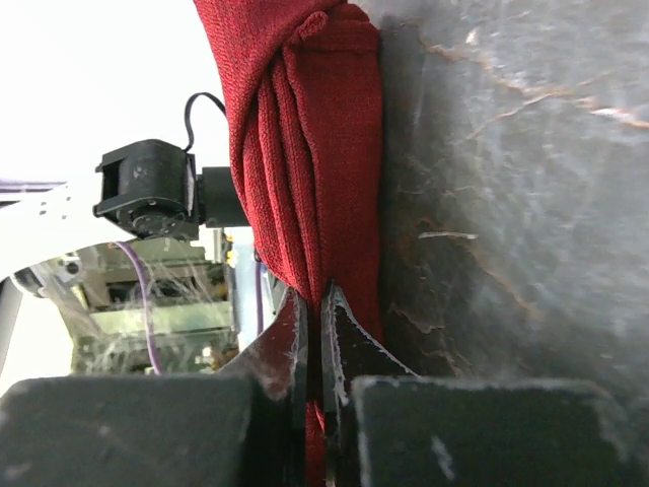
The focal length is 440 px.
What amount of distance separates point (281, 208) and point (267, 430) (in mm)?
96

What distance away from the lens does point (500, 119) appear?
115 millimetres

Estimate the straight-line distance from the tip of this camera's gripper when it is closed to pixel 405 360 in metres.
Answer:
0.05

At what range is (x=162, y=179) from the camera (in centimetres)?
38.4

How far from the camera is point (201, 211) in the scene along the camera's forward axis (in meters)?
0.42

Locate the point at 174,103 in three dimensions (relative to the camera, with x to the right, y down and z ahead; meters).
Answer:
(-0.236, -0.220, 0.691)

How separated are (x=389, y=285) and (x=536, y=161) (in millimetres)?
94

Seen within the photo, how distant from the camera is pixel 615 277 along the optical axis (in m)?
0.09

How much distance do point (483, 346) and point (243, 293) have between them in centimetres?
64.3

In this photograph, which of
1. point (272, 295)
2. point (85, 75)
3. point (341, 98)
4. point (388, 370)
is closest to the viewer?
point (388, 370)

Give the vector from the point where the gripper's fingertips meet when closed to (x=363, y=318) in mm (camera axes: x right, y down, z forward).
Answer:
(17, 10, 13)

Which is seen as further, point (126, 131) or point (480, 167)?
point (126, 131)

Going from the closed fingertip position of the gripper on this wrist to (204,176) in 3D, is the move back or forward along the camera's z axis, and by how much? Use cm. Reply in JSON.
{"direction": "forward", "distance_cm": 27.0}

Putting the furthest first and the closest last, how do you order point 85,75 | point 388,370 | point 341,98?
point 85,75 > point 341,98 > point 388,370

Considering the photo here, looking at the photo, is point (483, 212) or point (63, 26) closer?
point (483, 212)

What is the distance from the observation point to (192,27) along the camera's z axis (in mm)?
615

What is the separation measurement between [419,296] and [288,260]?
0.182ft

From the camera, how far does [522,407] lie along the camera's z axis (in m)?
0.03

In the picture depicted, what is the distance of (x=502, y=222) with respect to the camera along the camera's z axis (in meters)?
0.12

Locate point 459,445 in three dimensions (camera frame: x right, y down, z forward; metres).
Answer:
(0.010, 0.014, 0.031)

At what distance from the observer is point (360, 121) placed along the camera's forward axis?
0.498 ft

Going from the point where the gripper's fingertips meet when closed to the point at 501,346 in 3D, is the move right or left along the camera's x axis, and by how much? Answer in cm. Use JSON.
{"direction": "right", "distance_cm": 5.1}

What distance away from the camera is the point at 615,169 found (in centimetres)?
8.4

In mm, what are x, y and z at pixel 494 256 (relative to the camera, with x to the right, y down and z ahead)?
(47, 4, 120)

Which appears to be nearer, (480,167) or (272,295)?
(480,167)

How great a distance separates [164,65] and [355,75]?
0.59m

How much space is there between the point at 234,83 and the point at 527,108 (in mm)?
84
